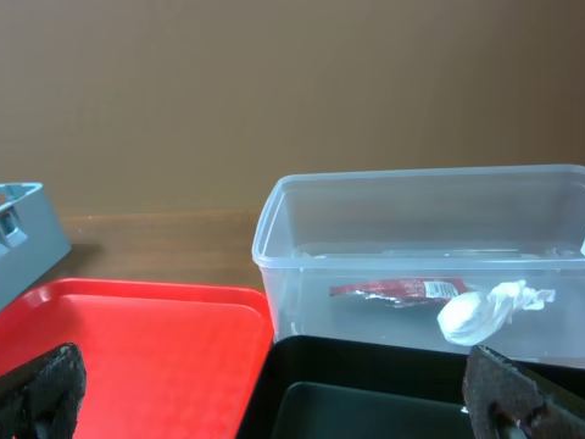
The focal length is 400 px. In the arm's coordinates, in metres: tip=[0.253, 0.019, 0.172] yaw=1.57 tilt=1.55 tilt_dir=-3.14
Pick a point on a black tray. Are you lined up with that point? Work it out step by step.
Black tray: pixel (341, 389)
Where the gripper would land if lowered vertically: below the picture
Error right in the picture ~ 0.034 m
Error up in the picture ~ 0.148 m
Picture right, in the arm's axes = (cos(yaw), sin(yaw)) = (cos(1.57), sin(1.57)) = (0.001, 1.000)
Picture up, in the arm's axes = (-sin(yaw), cos(yaw)) = (-1.000, 0.001)
Move = error right * picture right + error up * picture up = 0.034 * (0.001, 1.000) + 0.148 * (-1.000, 0.001) = (-0.148, 0.034) m
Target = tip + move = (0.253, 0.019) + (-0.148, 0.034) = (0.105, 0.053) m
Length of the move = sqrt((-0.148)**2 + 0.034**2) = 0.152 m
Lined up (within 0.02 m)? 0.152 >= 0.02, so no
